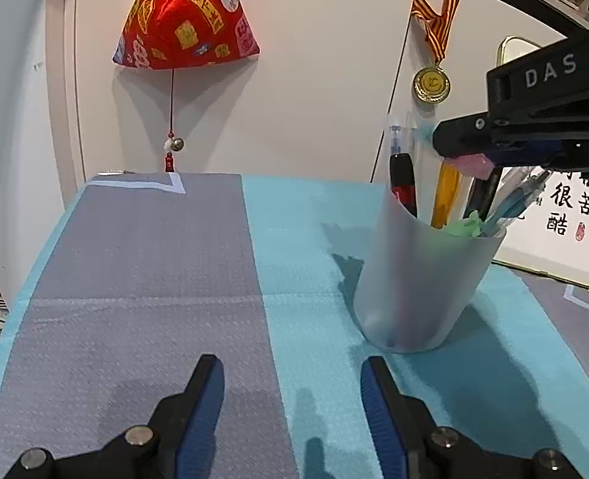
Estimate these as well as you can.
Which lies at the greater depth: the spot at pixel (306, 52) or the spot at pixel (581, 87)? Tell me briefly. The spot at pixel (306, 52), by depth.
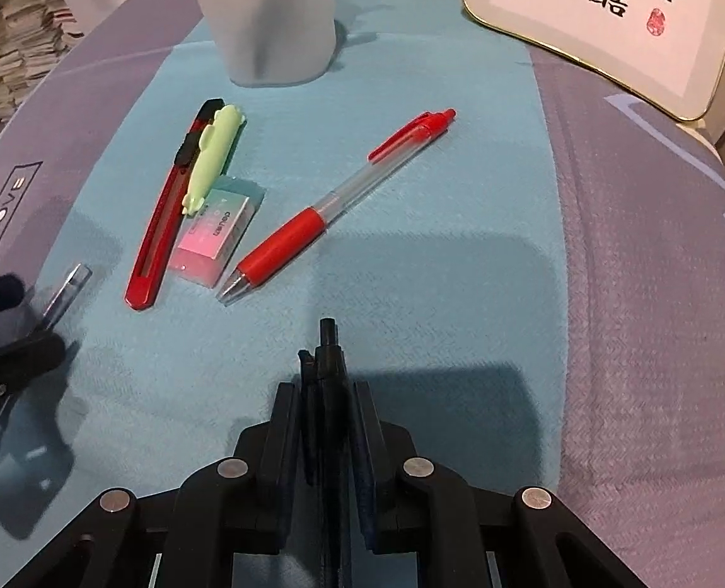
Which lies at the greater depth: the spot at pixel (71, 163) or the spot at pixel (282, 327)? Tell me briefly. The spot at pixel (71, 163), by depth.
